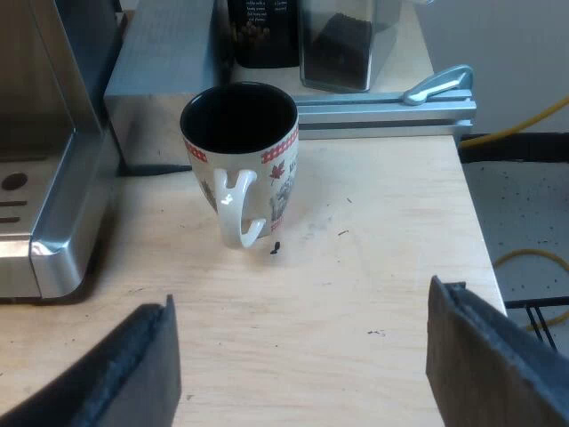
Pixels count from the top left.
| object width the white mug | 7.3 centimetres |
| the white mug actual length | 12.0 centimetres |
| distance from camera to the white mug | 34.5 centimetres |
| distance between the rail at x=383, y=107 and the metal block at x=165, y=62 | 19.6 centimetres |
